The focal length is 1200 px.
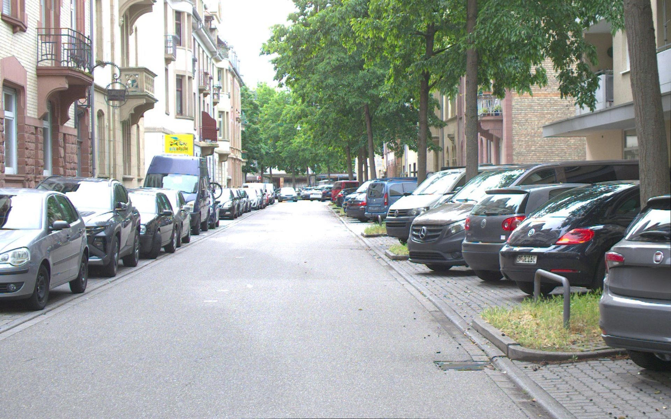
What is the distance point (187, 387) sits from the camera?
29.8ft

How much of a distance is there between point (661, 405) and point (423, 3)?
21.2 meters

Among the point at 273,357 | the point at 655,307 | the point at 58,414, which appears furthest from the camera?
the point at 273,357

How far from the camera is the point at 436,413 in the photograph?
8.17 metres

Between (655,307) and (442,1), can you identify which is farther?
(442,1)

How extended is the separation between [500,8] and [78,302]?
1327 cm

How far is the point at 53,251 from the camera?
1444cm

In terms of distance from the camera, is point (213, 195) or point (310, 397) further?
point (213, 195)

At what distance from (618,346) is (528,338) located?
2037 mm

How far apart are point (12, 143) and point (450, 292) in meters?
12.8

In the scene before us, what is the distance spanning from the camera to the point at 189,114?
61.1 m

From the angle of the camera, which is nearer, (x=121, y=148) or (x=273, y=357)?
(x=273, y=357)

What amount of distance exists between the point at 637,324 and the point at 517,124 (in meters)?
41.8

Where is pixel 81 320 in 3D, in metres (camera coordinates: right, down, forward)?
(-2.81, 1.28, 13.36)

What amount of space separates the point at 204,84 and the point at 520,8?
48686 mm

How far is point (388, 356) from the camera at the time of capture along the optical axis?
35.5 feet

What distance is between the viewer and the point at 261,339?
11.8 m

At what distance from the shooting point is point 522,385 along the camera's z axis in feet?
31.1

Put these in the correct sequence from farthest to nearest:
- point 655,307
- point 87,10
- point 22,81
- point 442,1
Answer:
point 87,10 → point 442,1 → point 22,81 → point 655,307

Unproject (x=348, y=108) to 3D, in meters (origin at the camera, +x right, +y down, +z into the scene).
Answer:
(0.87, -5.64, 69.85)

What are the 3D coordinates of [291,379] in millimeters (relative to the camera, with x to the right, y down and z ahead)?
(-335, 1378, 9517)

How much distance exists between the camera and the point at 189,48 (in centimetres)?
6103

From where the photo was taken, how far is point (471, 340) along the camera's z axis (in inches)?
467
